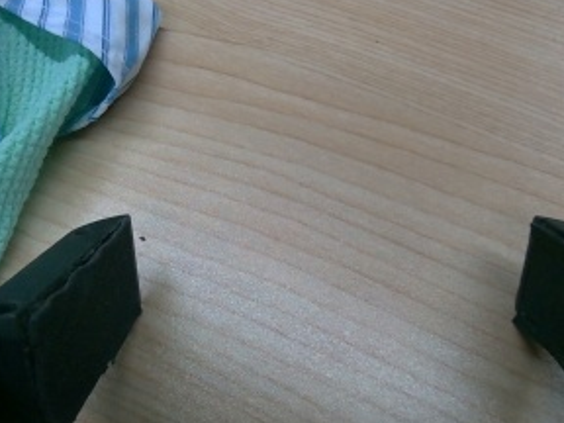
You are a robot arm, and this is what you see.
[INFO] deeper object, the spot at pixel (363, 67) vs the spot at pixel (563, 230): the spot at pixel (363, 67)
[INFO] deeper object, the spot at pixel (457, 32) vs the spot at pixel (122, 257): the spot at pixel (457, 32)
[INFO] Euclidean the spot at pixel (122, 257)–the spot at pixel (363, 67): 9.2 cm
[INFO] lens-to-spot at pixel (102, 161) distance: 11.7 cm
[INFO] the spot at pixel (208, 143) depth: 11.9 cm
